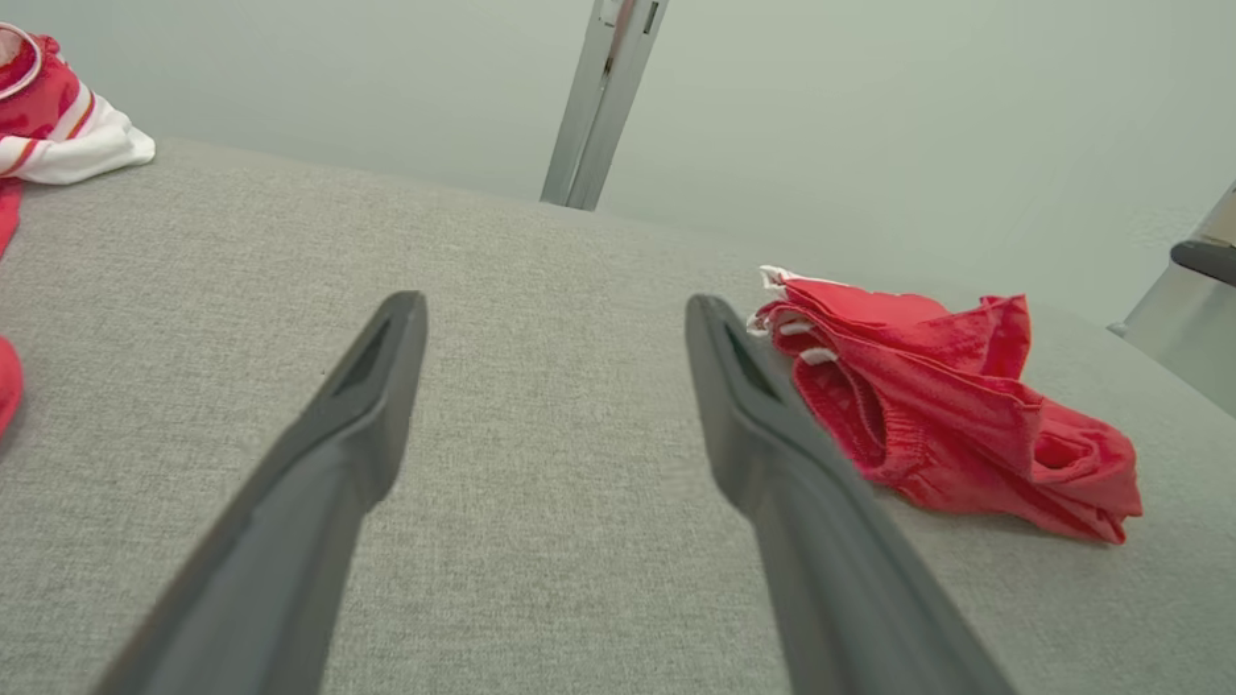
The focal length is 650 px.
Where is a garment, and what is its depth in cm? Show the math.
Pixel: (954, 437)
Opposite edges: (928, 506), (967, 311)
Span in pixels = sqrt((967 - 928)**2 + (506 - 311)**2) = 199 px
Physical span ~ 9.2 cm
Distance = focal length * physical span / span in pixels = 650 * 9.2 / 199 = 30.1 cm
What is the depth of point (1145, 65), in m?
0.818
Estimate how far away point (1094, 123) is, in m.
0.855
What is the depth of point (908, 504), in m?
0.291
